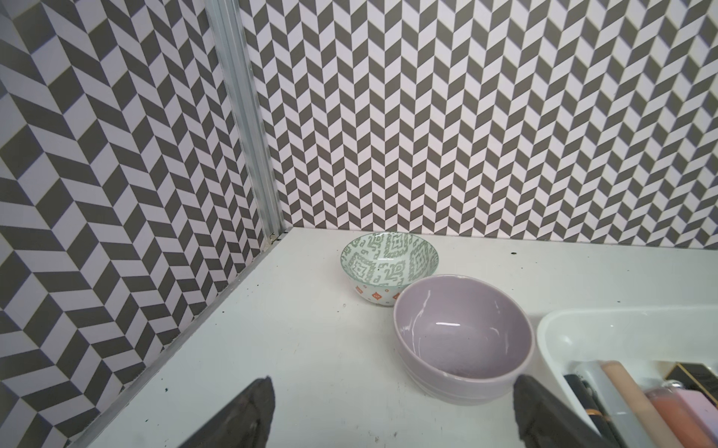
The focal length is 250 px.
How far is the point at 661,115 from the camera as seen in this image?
380mm

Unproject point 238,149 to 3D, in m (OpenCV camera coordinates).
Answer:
(-0.248, -0.149, 0.434)

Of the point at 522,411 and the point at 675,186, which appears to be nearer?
the point at 522,411

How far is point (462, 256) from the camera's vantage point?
435mm

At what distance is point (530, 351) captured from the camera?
7.92 inches

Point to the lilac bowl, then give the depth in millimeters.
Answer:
(462, 337), 272 millimeters

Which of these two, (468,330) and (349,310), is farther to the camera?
(349,310)

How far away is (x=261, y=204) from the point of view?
19.22 inches

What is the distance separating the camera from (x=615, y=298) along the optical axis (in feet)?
1.10

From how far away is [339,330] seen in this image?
0.974ft

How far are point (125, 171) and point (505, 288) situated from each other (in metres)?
0.48

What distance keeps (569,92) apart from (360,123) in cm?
32.7

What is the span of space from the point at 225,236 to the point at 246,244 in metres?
0.06

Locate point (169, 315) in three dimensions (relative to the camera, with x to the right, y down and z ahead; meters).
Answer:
(-0.269, 0.089, 0.318)

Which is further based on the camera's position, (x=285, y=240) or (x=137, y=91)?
(x=285, y=240)

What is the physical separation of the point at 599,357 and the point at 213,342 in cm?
41.2

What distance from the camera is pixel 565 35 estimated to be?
1.165ft

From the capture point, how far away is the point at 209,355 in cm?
27.7

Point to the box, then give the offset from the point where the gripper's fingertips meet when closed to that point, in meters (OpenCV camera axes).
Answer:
(620,316), offset (0.212, 0.011, 0.127)
